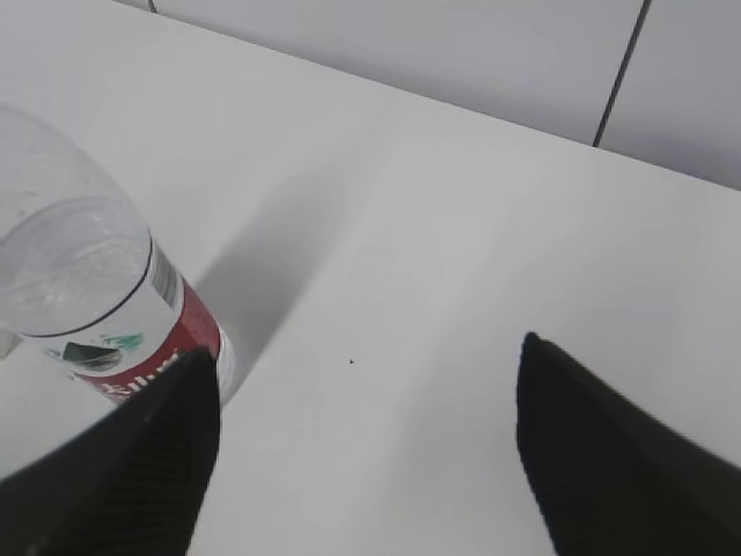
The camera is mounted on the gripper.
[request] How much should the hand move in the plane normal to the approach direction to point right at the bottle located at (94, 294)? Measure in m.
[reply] left: 0.09 m and down: 0.02 m
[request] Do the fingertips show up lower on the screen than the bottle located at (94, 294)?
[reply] yes
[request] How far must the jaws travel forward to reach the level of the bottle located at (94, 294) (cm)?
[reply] 8 cm
